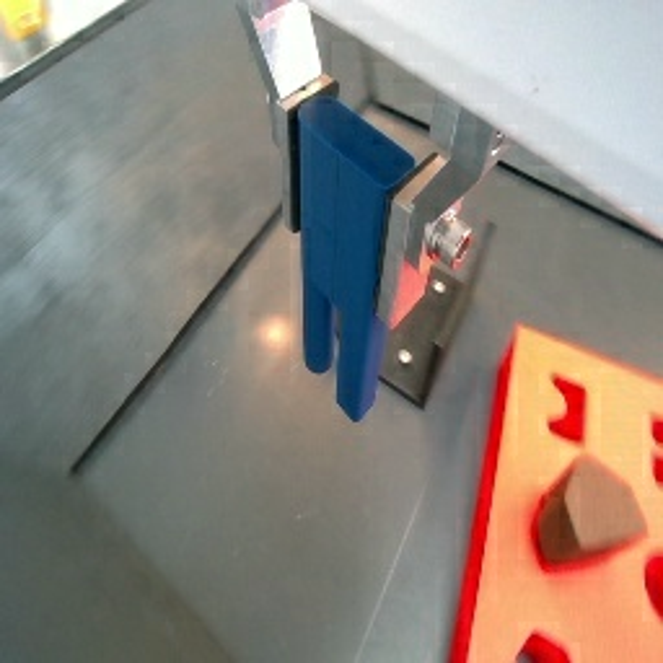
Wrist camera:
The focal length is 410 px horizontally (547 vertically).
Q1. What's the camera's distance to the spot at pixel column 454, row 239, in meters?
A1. approx. 0.107 meters

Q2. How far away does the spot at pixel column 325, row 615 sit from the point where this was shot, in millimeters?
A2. approx. 292 millimeters

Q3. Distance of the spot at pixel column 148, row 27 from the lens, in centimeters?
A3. approx. 39.0 centimeters

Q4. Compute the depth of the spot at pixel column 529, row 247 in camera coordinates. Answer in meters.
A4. approx. 0.448 meters

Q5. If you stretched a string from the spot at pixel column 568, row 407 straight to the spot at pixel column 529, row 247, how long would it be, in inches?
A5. approx. 7.3 inches

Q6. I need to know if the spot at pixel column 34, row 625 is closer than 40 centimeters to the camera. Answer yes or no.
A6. yes

